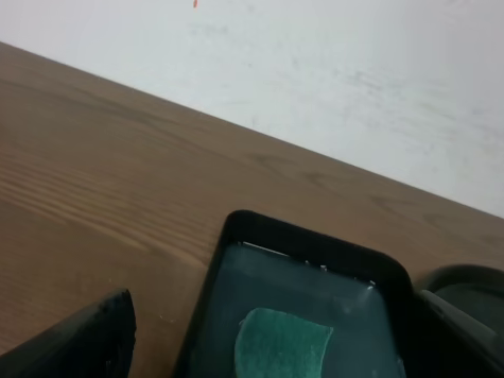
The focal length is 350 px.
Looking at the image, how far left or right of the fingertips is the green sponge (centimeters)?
Right 0.6cm.
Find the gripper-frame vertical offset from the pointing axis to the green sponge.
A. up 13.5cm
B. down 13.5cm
B. down 13.5cm
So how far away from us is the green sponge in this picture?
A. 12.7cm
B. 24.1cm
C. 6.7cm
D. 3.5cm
B. 24.1cm
